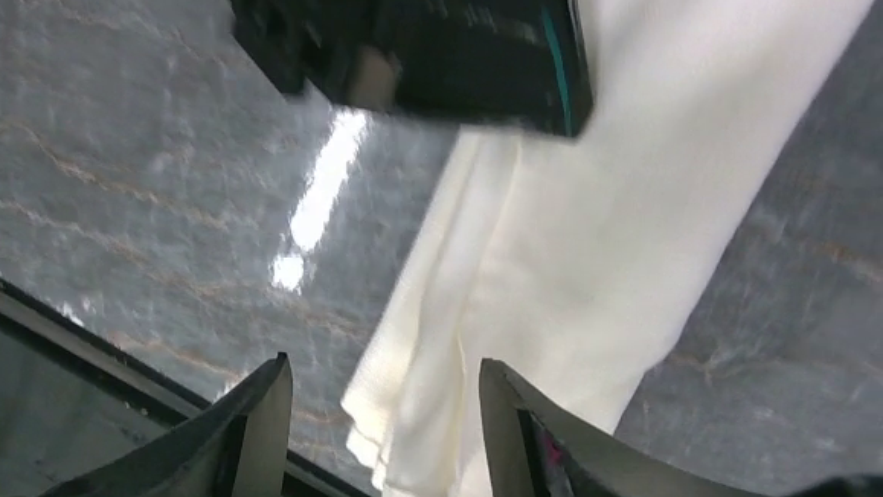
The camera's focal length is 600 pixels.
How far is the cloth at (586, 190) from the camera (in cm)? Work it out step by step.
Physical size ≈ 8.2 cm
Opposite edges: (481, 129), (716, 265)
Size in the image = √((716 - 481)² + (265 - 129)²) = 272 px
Depth = focal length · physical size / size in the image = 600 · 8.2 / 272 = 18.1 cm
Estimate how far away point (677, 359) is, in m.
0.200
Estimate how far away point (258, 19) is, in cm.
11.4
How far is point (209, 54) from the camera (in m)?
0.207
